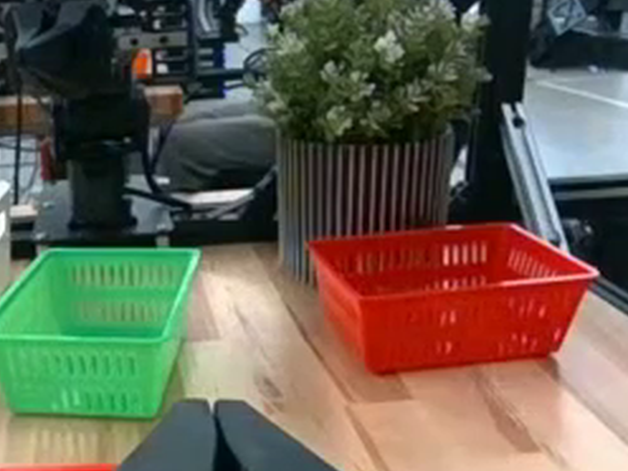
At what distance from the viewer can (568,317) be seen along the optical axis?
1.779 ft

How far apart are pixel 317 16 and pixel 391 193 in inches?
5.43

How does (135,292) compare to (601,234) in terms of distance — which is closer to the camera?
(135,292)

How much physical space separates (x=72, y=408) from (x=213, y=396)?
8.5 centimetres

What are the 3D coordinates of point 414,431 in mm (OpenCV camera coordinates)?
(53, 107, 459)

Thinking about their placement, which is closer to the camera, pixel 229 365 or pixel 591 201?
pixel 229 365

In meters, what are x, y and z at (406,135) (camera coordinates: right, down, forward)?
(0.062, -0.070, 0.612)

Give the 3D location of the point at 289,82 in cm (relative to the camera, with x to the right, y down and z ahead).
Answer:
(-2.0, -11.0, 61.1)

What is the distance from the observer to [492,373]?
53.0cm

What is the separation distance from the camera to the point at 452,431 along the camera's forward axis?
46.1 cm

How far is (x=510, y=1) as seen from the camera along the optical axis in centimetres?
75.1

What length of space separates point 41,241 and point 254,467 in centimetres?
67.0

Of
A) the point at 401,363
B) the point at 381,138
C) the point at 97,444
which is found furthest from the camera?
the point at 381,138

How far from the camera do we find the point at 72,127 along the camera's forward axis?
0.705m

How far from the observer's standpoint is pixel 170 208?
0.766 meters

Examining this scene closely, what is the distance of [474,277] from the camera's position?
0.630 m

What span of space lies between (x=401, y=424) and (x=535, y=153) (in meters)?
0.388

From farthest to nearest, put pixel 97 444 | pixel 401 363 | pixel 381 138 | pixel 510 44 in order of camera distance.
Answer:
1. pixel 510 44
2. pixel 381 138
3. pixel 401 363
4. pixel 97 444

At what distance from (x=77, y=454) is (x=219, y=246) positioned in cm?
35.3

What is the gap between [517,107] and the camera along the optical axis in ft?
2.560

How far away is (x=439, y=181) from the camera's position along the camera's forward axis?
2.118 ft

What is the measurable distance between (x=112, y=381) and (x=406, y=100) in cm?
28.6
